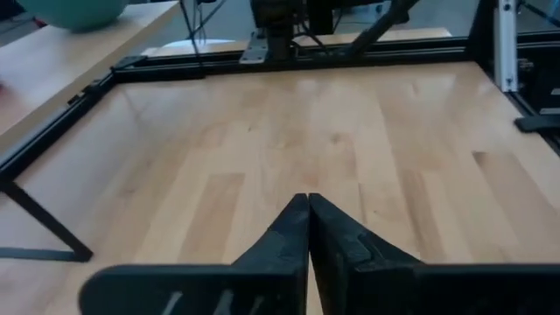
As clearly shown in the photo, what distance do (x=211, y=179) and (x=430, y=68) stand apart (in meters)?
0.437

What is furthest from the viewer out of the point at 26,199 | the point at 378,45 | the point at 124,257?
the point at 378,45

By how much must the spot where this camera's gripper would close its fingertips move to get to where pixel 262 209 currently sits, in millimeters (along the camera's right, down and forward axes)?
(-33, 36, 213)

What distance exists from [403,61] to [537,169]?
0.968 feet

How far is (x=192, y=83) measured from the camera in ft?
1.876

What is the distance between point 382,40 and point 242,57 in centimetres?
28.9

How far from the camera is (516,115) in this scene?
1.281ft

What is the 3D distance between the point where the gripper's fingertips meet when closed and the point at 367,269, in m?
0.057

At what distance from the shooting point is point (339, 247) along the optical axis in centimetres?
6.5

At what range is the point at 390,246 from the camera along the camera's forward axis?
0.216ft

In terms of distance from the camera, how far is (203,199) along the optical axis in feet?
1.123

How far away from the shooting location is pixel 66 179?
1.303 ft

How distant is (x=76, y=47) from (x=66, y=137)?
19.1 centimetres

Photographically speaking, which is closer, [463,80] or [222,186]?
[222,186]

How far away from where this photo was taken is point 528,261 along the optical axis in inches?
9.73

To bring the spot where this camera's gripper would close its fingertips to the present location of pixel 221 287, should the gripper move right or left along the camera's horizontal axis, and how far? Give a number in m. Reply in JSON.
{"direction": "left", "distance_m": 0.018}

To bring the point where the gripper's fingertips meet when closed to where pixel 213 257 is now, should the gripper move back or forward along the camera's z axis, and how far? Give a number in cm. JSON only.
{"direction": "forward", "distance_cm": 17.5}

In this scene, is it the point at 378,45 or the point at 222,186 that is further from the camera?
the point at 378,45

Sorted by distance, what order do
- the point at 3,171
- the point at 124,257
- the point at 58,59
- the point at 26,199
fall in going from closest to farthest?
the point at 26,199 → the point at 124,257 → the point at 58,59 → the point at 3,171

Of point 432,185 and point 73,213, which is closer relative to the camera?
point 432,185

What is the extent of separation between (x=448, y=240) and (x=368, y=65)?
37.5cm

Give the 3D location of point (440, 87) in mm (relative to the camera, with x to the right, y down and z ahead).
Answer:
(261, -120, 464)

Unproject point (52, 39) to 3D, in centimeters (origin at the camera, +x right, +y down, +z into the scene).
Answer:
(-32.2, -16.9, 39.2)

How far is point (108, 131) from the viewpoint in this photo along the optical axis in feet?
1.566

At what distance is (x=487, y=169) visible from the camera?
327 mm

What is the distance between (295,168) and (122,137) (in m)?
0.298

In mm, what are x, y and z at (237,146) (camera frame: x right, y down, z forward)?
(-64, -20, 409)
